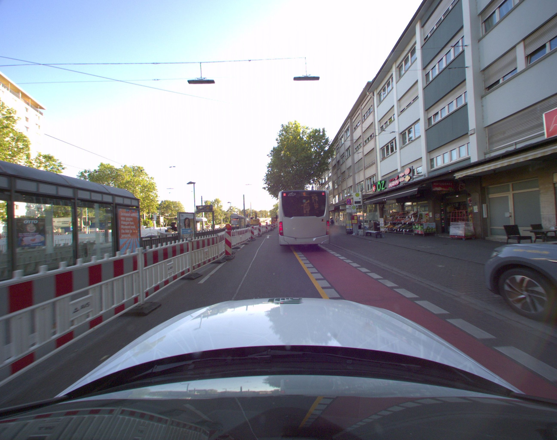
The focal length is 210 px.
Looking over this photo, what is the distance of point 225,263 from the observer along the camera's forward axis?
26.2 feet

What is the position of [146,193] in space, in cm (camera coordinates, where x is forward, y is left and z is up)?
(5137, 3364, 615)

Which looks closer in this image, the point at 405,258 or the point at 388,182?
the point at 405,258

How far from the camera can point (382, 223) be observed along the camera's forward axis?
19026mm

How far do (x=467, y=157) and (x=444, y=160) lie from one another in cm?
194

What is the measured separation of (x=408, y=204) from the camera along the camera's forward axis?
17.4 meters

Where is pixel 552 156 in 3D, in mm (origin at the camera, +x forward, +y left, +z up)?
(7390, -9574, 2182)

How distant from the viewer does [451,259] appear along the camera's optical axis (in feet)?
23.1

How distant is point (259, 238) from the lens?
1924 centimetres

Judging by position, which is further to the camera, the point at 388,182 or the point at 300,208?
the point at 388,182

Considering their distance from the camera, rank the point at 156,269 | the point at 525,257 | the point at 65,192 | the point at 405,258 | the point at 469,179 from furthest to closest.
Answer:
the point at 469,179 > the point at 405,258 > the point at 65,192 > the point at 156,269 > the point at 525,257

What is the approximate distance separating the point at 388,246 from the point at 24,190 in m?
12.9

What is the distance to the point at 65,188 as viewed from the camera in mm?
5383

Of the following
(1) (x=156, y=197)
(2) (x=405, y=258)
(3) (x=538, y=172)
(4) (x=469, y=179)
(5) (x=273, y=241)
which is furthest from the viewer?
(1) (x=156, y=197)

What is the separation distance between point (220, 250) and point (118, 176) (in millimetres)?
56474

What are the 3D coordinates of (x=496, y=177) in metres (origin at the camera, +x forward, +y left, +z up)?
(9.81, -10.09, 1.91)

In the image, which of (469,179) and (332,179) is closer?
(469,179)

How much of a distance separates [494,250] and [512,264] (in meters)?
0.37

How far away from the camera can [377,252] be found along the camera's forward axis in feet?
30.2

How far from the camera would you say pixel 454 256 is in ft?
23.9

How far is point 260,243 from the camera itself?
14559 millimetres

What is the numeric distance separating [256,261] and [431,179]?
10209 mm

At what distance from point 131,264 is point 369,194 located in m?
21.6
